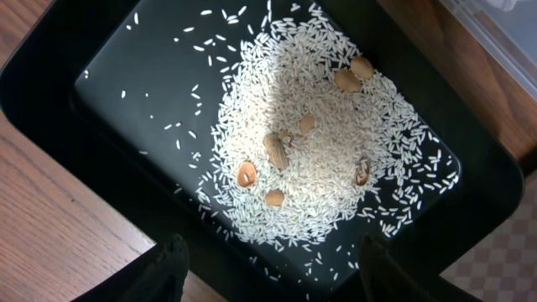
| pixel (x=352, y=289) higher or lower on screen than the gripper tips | lower |
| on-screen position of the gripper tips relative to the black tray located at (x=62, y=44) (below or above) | below |
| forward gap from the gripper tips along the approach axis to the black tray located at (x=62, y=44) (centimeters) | 9.7 |
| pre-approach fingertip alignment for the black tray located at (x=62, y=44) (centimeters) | left 12.1, up 5.9 |
